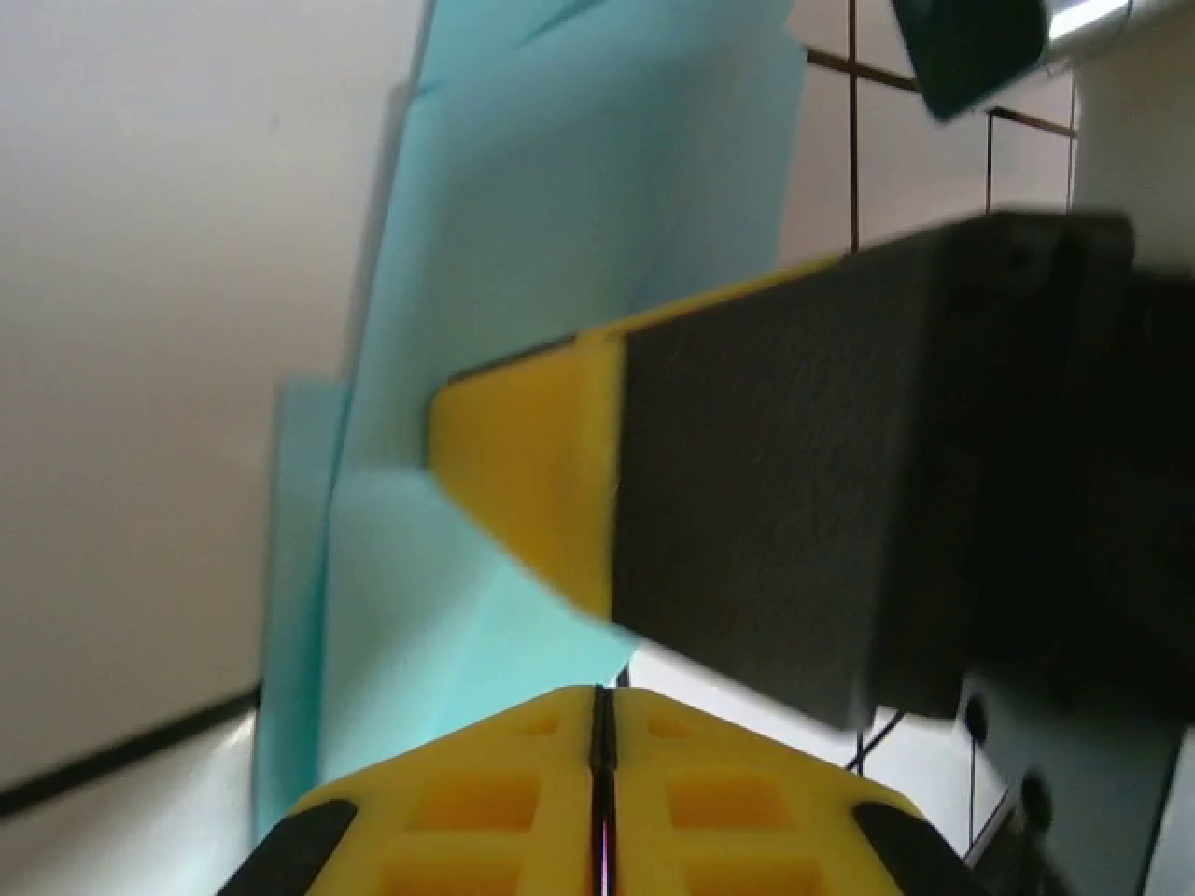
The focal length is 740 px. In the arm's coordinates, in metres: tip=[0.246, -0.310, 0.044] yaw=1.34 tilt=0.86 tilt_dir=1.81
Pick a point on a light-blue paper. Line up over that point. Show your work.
Light-blue paper: pixel (594, 150)
Spot straight below the gripper: (445, 648)
Error right in the image ≈ 0.032 m
Error up in the image ≈ 0.083 m
Image right, in the arm's axes = (cos(yaw), sin(yaw)) = (cos(1.34), sin(1.34)) = (0.229, 0.973)
Image up, in the arm's axes = (-sin(yaw), cos(yaw)) = (-0.973, 0.229)
Move = error right * image right + error up * image up = 0.032 * (0.229, 0.973) + 0.083 * (-0.973, 0.229) = (-0.073, 0.050) m
Target = tip + move = (0.246, -0.310) + (-0.073, 0.050) = (0.173, -0.260) m
Length of the move = sqrt((-0.073)^2 + 0.050^2) = 0.088 m
Lined up before moving (within 0.02 m)? 0.088 >= 0.02, so no
